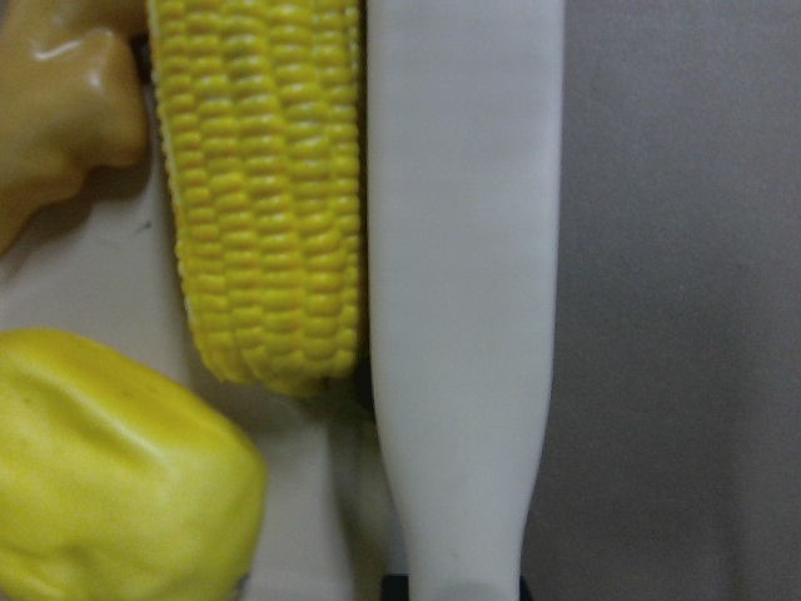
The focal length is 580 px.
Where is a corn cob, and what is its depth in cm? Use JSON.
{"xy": [257, 75], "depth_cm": 13.1}
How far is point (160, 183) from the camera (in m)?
0.193
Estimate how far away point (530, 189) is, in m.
0.116
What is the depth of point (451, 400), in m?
0.116
